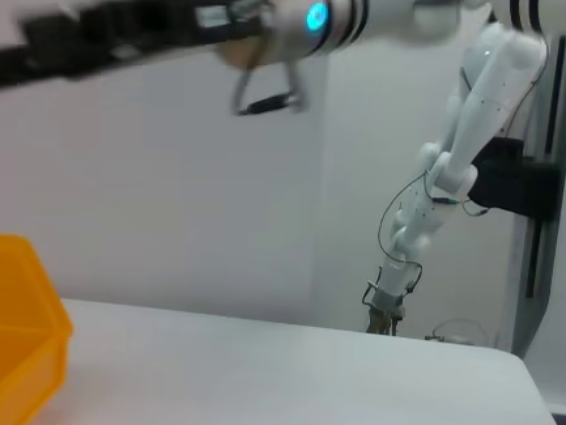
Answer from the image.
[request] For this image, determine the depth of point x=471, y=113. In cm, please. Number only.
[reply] 177.4
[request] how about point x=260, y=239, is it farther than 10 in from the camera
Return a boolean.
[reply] true
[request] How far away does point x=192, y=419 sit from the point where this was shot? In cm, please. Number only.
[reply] 54.1
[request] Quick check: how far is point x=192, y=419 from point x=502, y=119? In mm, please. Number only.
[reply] 1390
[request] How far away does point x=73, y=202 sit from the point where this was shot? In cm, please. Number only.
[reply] 81.8
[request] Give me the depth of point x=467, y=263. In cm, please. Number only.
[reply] 240.7
